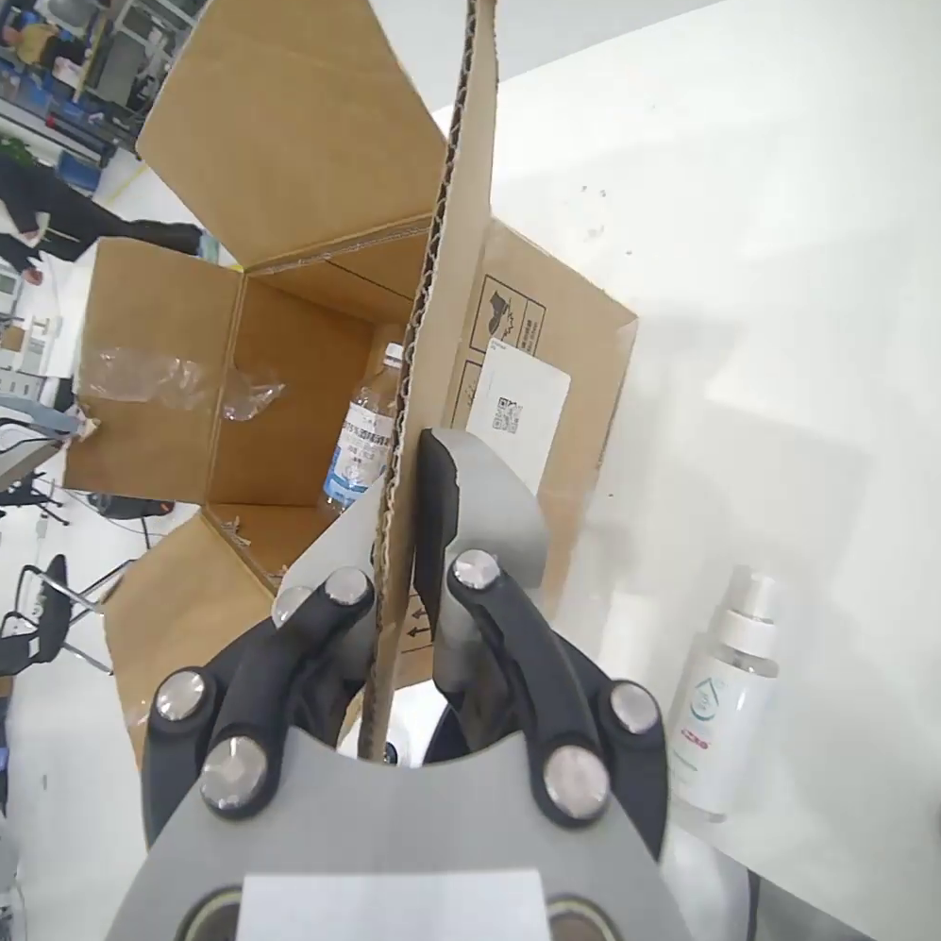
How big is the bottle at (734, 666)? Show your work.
True size ≈ 13.4 cm
Endpoints: (688, 802), (766, 576)
Apparent size = √((766 - 688)² + (802 - 576)²) = 239 px
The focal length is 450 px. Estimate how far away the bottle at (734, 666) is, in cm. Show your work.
Distance from the camera = focal length × true size / apparent size = 450 × 13.4 / 239 = 25.2 cm
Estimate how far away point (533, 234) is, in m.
0.41
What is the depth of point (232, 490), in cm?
44.7
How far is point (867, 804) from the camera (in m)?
0.21
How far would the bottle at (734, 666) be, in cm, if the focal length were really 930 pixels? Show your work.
Distance from the camera = focal length × true size / apparent size = 930 × 13.4 / 239 = 52.1 cm
